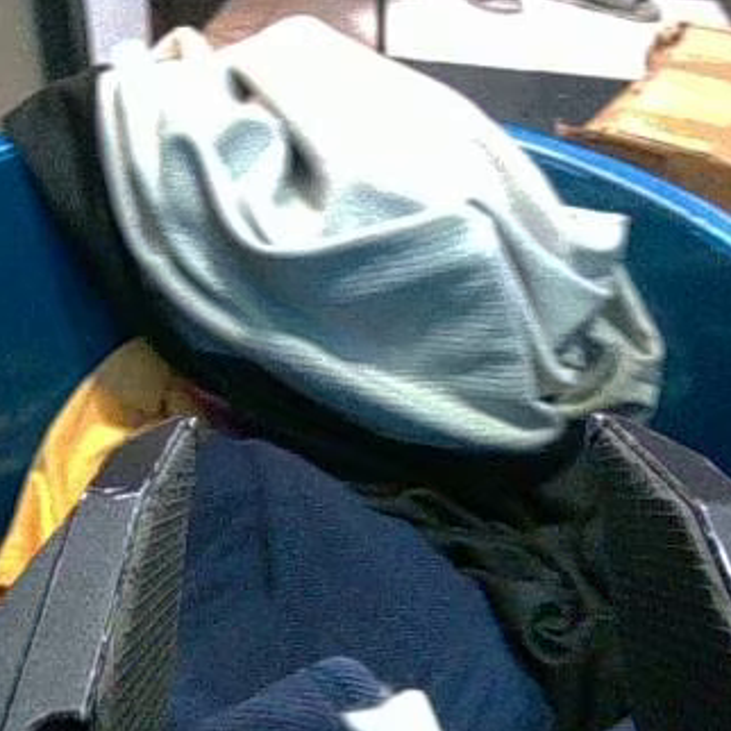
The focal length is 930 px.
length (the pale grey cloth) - 197 millimetres
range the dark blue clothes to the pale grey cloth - 108 millimetres
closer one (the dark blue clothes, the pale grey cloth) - the dark blue clothes
